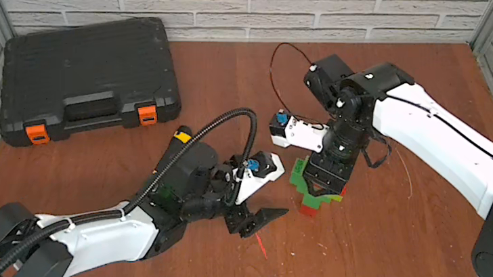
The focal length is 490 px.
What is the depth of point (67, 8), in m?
1.200
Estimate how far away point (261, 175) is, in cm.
72.4
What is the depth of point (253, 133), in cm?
69.5
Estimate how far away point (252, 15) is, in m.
1.213
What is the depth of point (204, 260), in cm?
88.7
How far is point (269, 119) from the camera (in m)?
0.805
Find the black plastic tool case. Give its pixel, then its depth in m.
(62, 84), 1.046 m
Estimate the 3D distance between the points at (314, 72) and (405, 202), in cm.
40.6
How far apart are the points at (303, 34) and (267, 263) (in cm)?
60.5
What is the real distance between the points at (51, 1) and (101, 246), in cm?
79.0
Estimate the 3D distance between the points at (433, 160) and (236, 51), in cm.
71.0
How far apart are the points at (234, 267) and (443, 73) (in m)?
0.701
